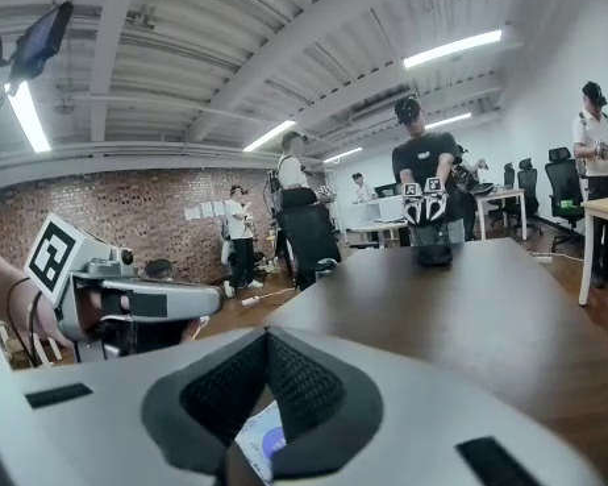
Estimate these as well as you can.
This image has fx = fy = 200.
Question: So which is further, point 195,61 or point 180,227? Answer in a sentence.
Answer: When point 195,61 and point 180,227 are compared by camera distance, the farther is point 180,227.

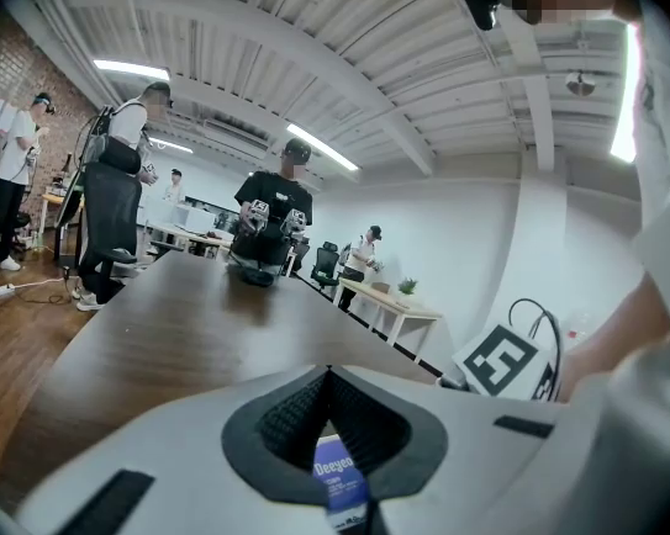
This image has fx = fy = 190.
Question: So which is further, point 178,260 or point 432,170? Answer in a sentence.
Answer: When point 178,260 and point 432,170 are compared by camera distance, the farther is point 432,170.

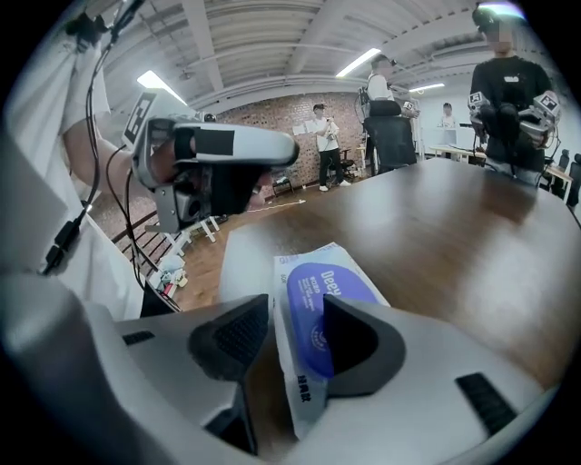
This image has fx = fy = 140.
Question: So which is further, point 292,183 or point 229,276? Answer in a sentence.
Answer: When point 292,183 and point 229,276 are compared by camera distance, the farther is point 292,183.

